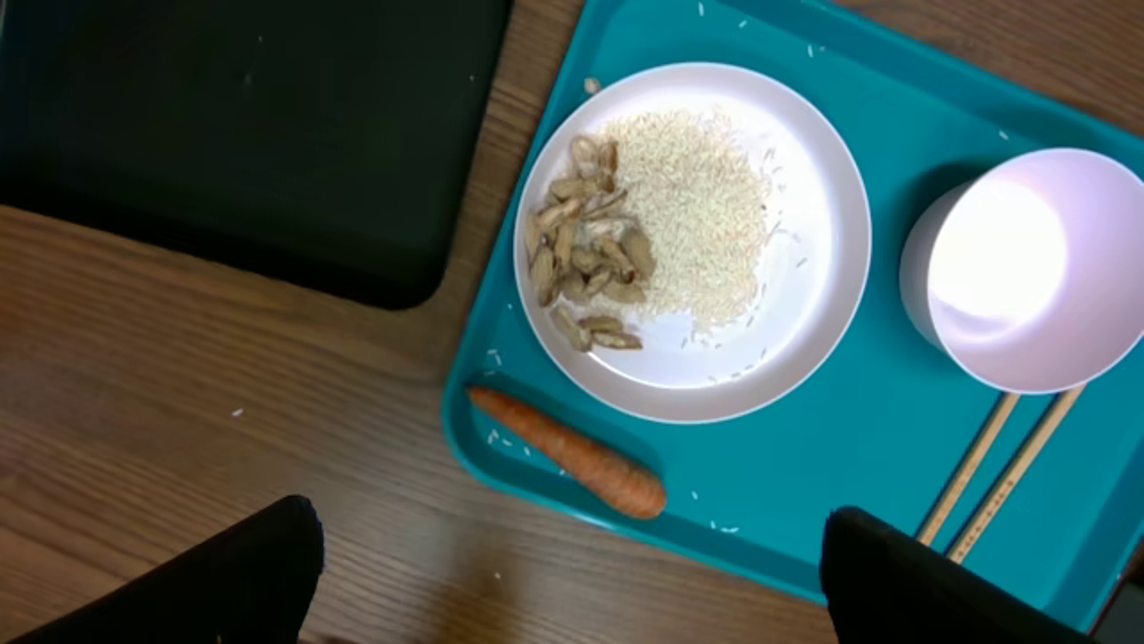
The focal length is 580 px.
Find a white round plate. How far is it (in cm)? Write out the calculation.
Location: (705, 378)
Edge pixels: (563, 371), (819, 115)
Span in pixels = √((819 - 563)² + (371 - 115)²) = 362 px
True span ≈ 18.7 cm
Depth = focal length · true span / span in pixels = 580 · 18.7 / 362 = 30.0 cm
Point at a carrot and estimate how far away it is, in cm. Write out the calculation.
Location: (626, 485)
Edge pixels: (468, 394), (661, 507)
Span in pixels = √((661 - 468)² + (507 - 394)²) = 224 px
True span ≈ 12.4 cm
Depth = focal length · true span / span in pixels = 580 · 12.4 / 224 = 32.1 cm
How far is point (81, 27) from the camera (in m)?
0.298
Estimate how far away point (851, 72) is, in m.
0.309
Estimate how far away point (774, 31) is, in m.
0.305
